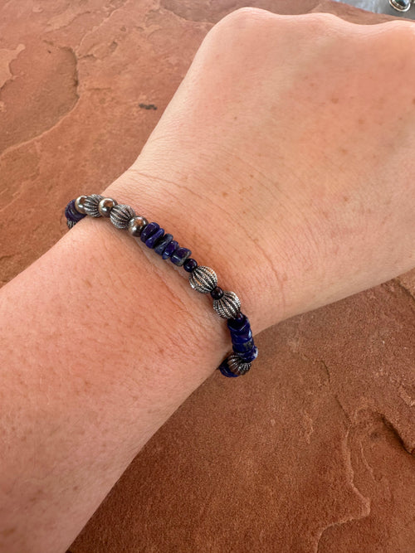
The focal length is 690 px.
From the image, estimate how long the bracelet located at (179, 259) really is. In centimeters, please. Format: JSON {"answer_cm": 6.2}
